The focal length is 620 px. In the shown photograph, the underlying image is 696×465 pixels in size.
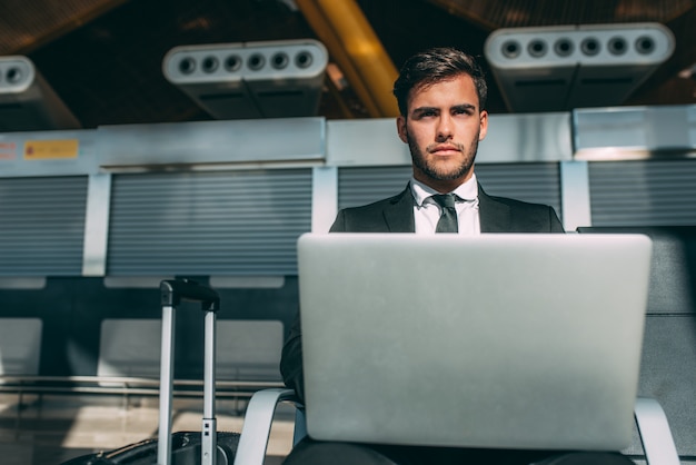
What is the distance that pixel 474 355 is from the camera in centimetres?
73

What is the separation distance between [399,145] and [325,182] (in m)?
0.57

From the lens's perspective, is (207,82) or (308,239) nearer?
(308,239)

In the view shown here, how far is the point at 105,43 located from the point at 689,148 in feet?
22.5

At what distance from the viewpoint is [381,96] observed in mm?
5254

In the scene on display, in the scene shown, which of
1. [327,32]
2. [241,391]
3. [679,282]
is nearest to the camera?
[679,282]

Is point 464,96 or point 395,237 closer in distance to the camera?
point 395,237

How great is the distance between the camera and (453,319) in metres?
0.73

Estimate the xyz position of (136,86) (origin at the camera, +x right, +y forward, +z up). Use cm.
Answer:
(-288, 845, 199)

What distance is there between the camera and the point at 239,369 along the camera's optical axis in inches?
155

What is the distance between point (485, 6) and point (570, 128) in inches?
88.7

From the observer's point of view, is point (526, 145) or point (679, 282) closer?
point (679, 282)

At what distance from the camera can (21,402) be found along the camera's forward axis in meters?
4.20

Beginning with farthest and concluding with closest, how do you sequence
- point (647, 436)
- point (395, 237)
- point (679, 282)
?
point (679, 282)
point (647, 436)
point (395, 237)

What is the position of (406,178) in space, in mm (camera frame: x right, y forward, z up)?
(394, 4188, 364)

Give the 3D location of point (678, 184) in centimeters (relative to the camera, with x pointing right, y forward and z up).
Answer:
(213, 399, 31)

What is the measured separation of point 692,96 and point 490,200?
29.0 feet

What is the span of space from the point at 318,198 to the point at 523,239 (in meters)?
3.59

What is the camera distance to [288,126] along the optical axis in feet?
14.2

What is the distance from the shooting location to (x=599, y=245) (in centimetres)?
71

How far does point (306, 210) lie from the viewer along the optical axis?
4.30 meters

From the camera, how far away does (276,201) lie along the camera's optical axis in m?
4.36

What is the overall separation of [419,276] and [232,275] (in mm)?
3542
